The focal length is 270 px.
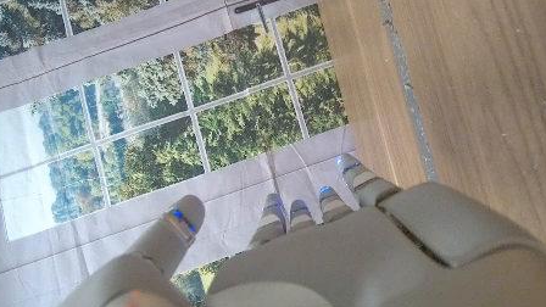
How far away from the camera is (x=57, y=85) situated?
570 millimetres

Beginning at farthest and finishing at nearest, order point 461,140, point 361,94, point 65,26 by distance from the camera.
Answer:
point 65,26 > point 361,94 > point 461,140

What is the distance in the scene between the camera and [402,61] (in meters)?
0.249

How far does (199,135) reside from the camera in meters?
0.533

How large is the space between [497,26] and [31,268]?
730 millimetres

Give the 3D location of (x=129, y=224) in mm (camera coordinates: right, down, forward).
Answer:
(-264, 123, 522)

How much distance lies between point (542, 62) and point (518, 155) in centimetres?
4.8

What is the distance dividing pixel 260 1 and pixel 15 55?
49.9 centimetres

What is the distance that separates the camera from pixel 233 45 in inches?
21.47

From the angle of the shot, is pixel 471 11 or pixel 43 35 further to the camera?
pixel 43 35

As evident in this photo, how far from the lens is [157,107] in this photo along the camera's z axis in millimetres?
546

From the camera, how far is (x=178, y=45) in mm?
557

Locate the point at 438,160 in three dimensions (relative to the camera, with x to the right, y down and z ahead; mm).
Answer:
(143, 5, 227)

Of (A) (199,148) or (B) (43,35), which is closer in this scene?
(A) (199,148)

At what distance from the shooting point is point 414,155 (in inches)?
10.57

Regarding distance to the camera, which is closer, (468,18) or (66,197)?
(468,18)

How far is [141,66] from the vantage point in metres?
0.558

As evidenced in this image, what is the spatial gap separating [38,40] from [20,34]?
4.2 cm

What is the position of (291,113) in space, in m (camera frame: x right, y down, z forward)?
(0.038, -0.069, 0.524)

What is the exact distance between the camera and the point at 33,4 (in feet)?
1.962

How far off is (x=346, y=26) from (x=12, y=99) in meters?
0.645

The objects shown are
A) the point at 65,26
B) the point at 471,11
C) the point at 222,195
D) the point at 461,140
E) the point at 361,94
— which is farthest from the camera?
the point at 65,26

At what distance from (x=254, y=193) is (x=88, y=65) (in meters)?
0.403
